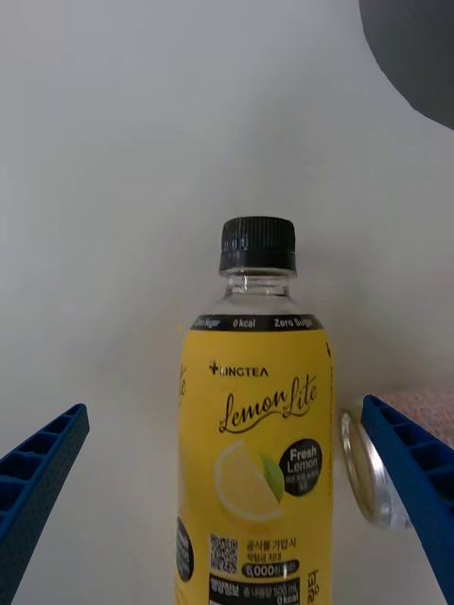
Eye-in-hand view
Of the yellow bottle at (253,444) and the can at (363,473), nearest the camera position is the yellow bottle.
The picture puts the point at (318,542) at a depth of 12.9 centimeters.
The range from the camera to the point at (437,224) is 18.3 centimeters.
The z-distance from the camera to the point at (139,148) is 19.0 centimeters.
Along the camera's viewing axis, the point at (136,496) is 18.6 centimeters out.
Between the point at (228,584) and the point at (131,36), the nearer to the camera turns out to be the point at (228,584).
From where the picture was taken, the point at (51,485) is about 10.8 centimeters away.
